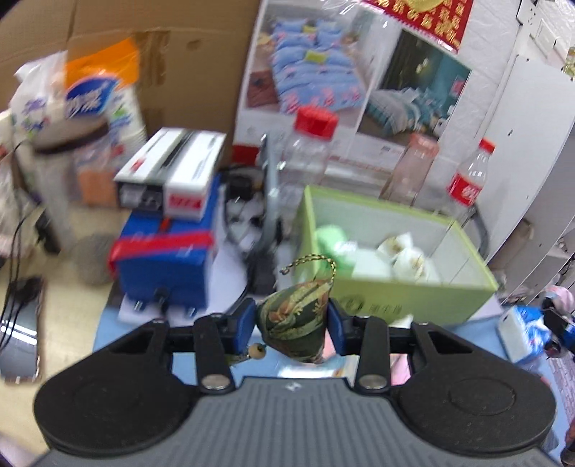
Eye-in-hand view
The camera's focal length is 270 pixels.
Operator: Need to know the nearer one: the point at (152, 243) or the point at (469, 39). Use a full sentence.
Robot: Out of the point at (152, 243) and the point at (469, 39), closest to the camera is the point at (152, 243).
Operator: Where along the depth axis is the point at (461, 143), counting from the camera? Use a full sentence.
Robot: Along the camera's viewing axis, the point at (461, 143) is 19.6 inches out.
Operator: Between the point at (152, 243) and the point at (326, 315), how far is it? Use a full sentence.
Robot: As the crow flies, the point at (326, 315) to the point at (152, 243) is 7.3 inches.
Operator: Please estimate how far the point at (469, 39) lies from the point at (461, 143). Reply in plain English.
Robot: Straight-line distance, the point at (469, 39) to the point at (461, 143): 9.7 inches.
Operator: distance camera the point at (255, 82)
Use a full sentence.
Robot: In camera coordinates, the point at (255, 82) has a depth of 13.8 inches.
